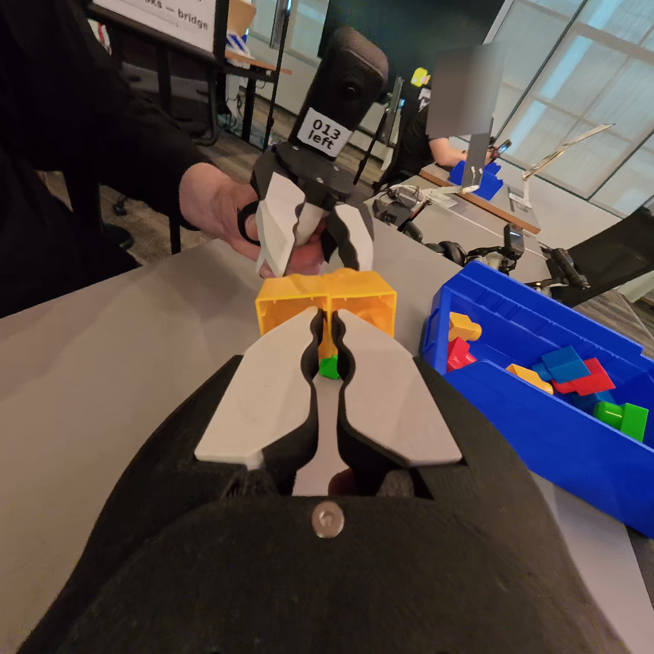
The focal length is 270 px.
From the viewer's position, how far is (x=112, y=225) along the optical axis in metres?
1.434

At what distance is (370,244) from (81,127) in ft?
1.163

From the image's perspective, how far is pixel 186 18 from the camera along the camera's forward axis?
54.0 centimetres

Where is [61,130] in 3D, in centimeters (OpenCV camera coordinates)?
(-28.6, -21.2, 29.5)

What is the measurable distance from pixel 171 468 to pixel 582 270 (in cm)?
139.2

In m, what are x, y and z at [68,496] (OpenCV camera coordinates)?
(-0.152, 0.100, 0.162)

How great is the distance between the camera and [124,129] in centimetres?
32.0

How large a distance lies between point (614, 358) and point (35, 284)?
66.7 cm

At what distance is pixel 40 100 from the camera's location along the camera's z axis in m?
0.269

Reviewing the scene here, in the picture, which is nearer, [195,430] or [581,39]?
[195,430]

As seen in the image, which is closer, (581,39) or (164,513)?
(164,513)

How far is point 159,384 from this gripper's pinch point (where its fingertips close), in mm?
167

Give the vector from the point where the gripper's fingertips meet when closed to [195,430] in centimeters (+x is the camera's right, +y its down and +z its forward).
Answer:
(-3.4, 3.4, -7.5)

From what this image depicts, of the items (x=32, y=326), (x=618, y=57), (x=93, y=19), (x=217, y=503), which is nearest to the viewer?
(x=217, y=503)

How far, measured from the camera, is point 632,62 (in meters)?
3.088

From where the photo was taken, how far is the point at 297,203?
0.196 metres

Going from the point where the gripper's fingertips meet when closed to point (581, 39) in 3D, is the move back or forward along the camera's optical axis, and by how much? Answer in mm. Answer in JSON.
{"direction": "forward", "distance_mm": 2996}

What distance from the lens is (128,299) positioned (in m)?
0.268

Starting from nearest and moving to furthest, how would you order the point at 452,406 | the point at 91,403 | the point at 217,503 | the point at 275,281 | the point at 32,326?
the point at 217,503, the point at 452,406, the point at 275,281, the point at 91,403, the point at 32,326

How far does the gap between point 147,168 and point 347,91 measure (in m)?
0.272

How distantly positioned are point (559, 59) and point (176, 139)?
513.0 cm

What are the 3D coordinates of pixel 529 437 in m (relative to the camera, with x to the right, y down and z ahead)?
(0.189, 0.103, 0.256)

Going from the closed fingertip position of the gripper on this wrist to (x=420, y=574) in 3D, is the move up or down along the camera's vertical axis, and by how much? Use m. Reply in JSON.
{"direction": "down", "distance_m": 0.047}

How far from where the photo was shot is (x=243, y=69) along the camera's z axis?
2.207m

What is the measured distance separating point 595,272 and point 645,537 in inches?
39.23

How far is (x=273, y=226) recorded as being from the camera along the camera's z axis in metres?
0.172
